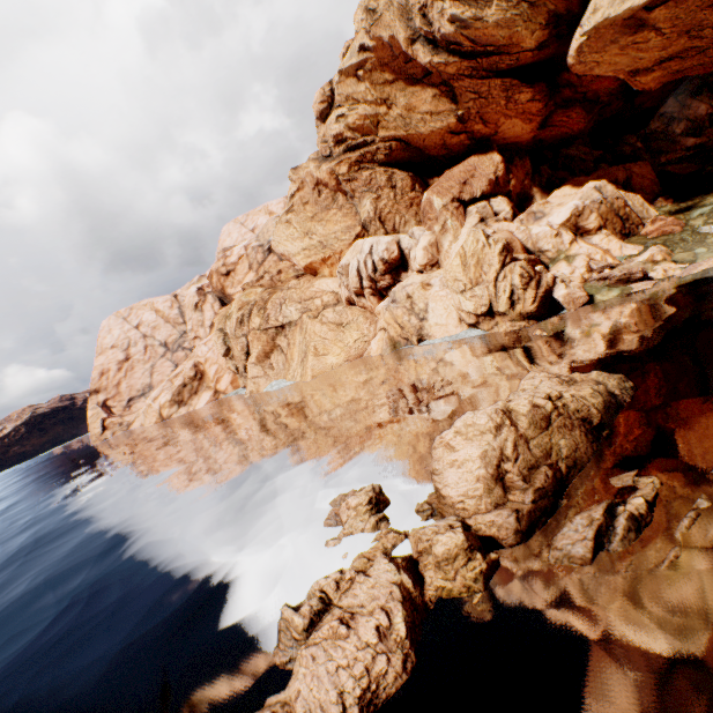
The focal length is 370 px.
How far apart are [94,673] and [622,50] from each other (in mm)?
42966

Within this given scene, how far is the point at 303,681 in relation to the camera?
23.3ft

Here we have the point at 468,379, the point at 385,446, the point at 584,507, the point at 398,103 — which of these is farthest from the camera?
the point at 398,103

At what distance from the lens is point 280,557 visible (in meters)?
12.5

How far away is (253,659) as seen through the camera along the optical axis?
893 cm

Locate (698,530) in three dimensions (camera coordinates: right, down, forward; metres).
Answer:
(6.97, 3.56, 7.61)

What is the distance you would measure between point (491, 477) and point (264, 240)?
73.9 meters

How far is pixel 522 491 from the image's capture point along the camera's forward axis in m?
9.62

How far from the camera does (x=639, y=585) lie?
7019 mm

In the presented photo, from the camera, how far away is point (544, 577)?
7942mm

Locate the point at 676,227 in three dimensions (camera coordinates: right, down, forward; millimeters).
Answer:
(26366, -10680, 30689)

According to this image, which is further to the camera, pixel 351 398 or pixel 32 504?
pixel 32 504

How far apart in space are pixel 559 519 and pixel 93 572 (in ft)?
65.9

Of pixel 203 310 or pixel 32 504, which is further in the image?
pixel 203 310

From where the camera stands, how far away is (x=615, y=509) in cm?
839

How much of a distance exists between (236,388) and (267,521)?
5304 centimetres

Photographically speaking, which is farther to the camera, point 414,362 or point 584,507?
point 414,362

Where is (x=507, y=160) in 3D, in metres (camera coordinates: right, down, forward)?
(17.32, -22.53, 42.48)

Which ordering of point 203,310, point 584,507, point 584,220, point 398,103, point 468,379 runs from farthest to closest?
point 203,310, point 398,103, point 584,220, point 468,379, point 584,507

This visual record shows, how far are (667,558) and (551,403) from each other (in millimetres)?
4709

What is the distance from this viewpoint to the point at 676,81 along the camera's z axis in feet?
105

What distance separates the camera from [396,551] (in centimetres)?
1053

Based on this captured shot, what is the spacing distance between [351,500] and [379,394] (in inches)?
566
